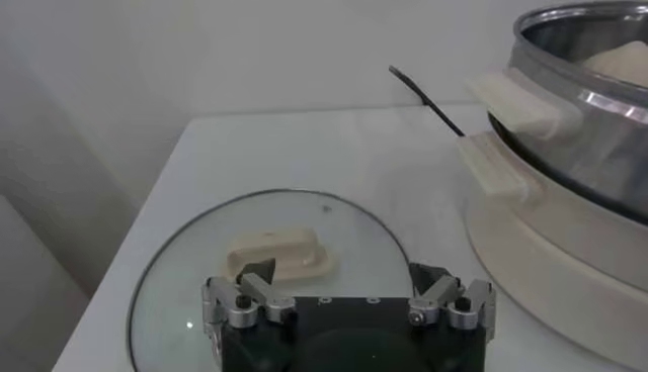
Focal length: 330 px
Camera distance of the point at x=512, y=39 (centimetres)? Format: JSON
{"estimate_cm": 56.9}
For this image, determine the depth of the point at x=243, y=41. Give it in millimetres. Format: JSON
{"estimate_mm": 545}
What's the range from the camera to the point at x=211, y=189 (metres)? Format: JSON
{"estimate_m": 0.458}
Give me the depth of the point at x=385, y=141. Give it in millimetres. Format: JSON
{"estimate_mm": 535}
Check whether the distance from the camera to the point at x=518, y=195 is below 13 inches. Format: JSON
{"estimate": true}
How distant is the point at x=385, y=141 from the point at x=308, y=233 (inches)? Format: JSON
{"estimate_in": 11.0}
